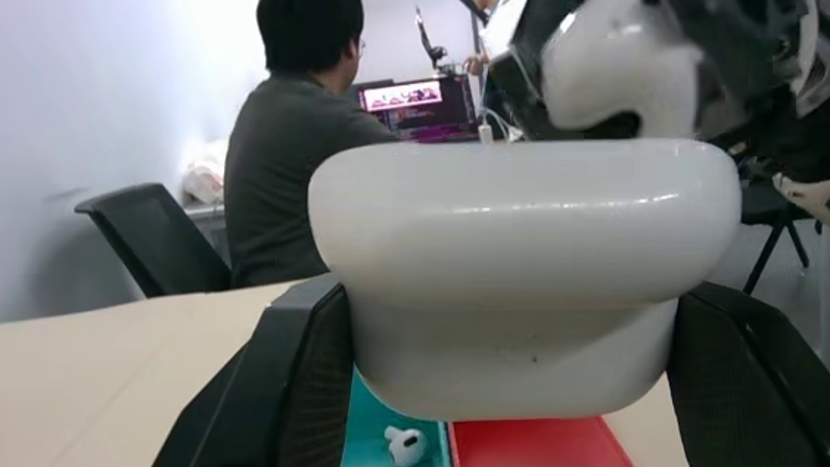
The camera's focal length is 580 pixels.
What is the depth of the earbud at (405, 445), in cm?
31.4
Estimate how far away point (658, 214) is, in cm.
7.2
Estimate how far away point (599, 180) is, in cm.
7.4
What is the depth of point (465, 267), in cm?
7.4
